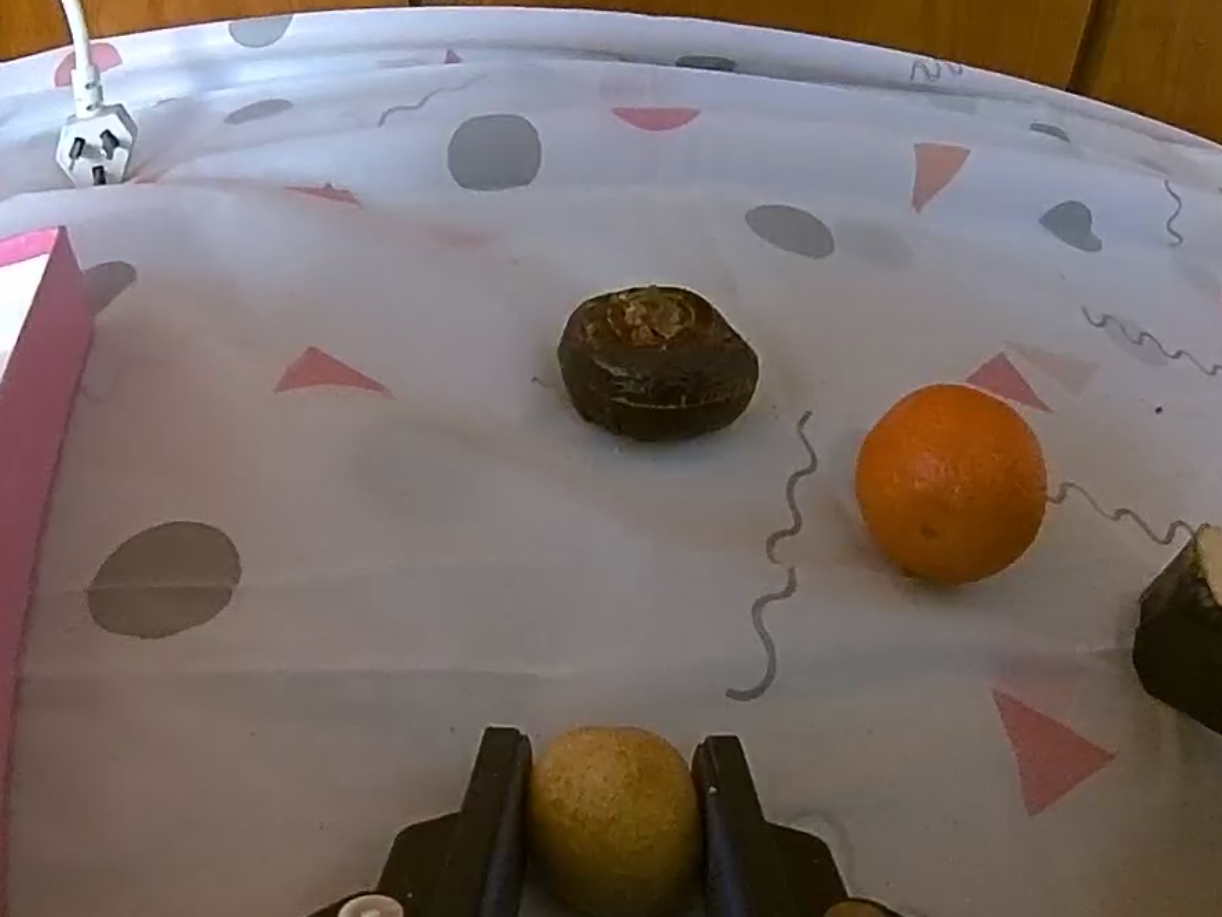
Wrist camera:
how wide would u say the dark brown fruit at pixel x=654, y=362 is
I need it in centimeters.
Around 4 cm across.
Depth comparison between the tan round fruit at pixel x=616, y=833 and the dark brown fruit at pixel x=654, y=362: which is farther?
That's the dark brown fruit.
